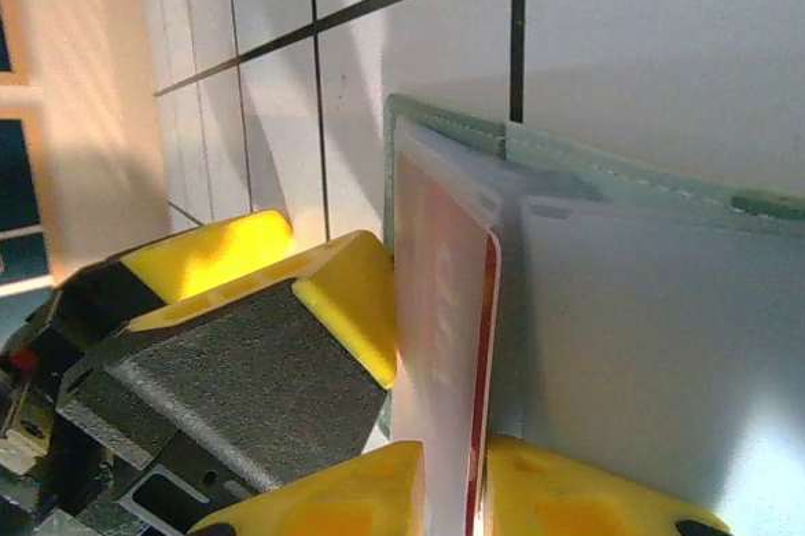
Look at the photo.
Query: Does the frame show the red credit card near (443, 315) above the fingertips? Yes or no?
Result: Yes
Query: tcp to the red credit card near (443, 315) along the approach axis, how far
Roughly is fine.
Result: Approx. 2 centimetres
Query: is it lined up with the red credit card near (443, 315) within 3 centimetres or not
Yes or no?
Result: Yes
